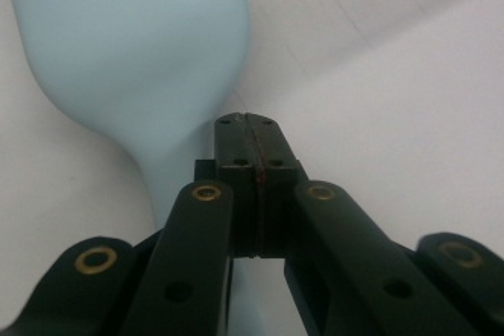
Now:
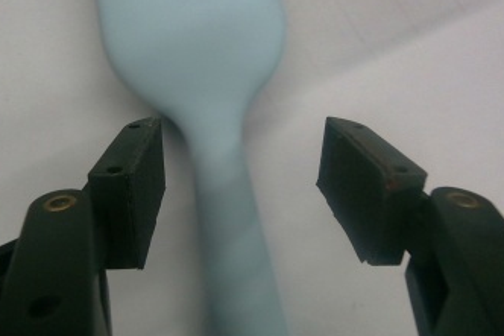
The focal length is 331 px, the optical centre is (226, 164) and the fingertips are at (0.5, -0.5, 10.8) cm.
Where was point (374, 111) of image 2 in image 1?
[374, 113]
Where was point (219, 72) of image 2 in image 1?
[170, 83]
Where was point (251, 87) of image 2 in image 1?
[212, 98]
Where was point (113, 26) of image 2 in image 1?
[33, 41]
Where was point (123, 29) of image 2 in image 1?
[46, 44]
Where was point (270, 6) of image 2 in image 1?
out of view
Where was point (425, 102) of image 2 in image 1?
[436, 98]
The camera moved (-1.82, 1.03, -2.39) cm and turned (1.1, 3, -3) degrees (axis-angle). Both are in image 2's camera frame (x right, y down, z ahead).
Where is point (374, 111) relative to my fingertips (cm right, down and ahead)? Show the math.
In image 1: (374, 113)
Lens distortion: small
Corrected for the turn = (374, 113) rotated by (-1.1, -3, 3) degrees = (356, 128)
Shift in x = 356 - 374 = -18 px
Pixels from centre = 356 - 226 = 130 px
Depth = (focal length × move right - pixels from centre × move ahead) / shift = (331 × (-1.82) - 130 × (-2.39)) / (-18) = (-602.42 - (-310.7)) / (-18) = -291.72 / (-18) = 16.2 cm
Right of the camera = (x - centre x) × depth / focal length = (374 - 226) × 16.2 / 331 = 7.2 cm
Down from the camera = (y - centre y) × depth / focal length = (111 - 164) × 16.2 / 331 = -2.6 cm
From the fingertips = (right, down, depth) - fingertips = (7.2, -2.6, 16.2) - (0.5, -0.5, 10.8) = (6.7, -2.1, 5.4) cm
Would the fingertips close on that exact spot? no
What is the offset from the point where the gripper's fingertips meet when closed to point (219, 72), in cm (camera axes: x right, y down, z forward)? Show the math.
In image 1: (170, 83)
Lens distortion: small
Corrected for the turn = (170, 83) rotated by (-1.1, -3, 3) degrees = (157, 86)
Shift in x = 157 - 219 = -62 px
Pixels from centre = 157 - 226 = -69 px
Depth = (focal length × move right - pixels from centre × move ahead) / shift = (331 × (-1.82) - (-69) × (-2.39)) / (-62) = (-602.42 - 164.91) / (-62) = -767.33 / (-62) = 12.4 cm
Right of the camera = (x - centre x) × depth / focal length = (219 - 226) × 12.4 / 331 = -0.3 cm
Down from the camera = (y - centre y) × depth / focal length = (72 - 164) × 12.4 / 331 = -3.4 cm
From the fingertips = (right, down, depth) - fingertips = (-0.3, -3.4, 12.4) - (0.5, -0.5, 10.8) = (-0.8, -2.9, 1.6) cm
Would the fingertips close on that exact spot? no
